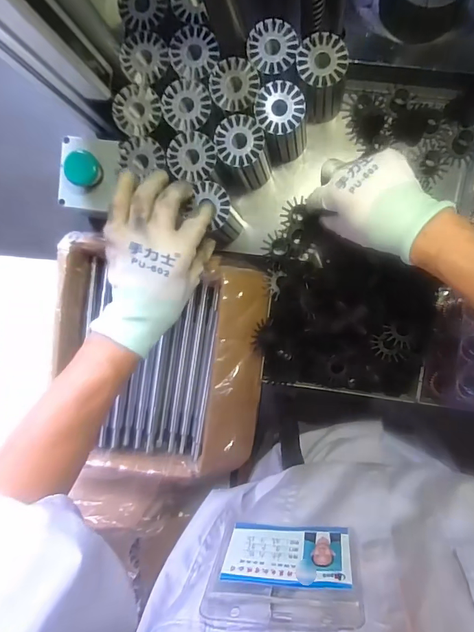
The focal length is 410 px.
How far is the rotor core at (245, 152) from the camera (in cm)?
45.6
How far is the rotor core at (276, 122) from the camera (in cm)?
45.3
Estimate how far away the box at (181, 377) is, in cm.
53.2
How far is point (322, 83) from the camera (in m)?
0.423
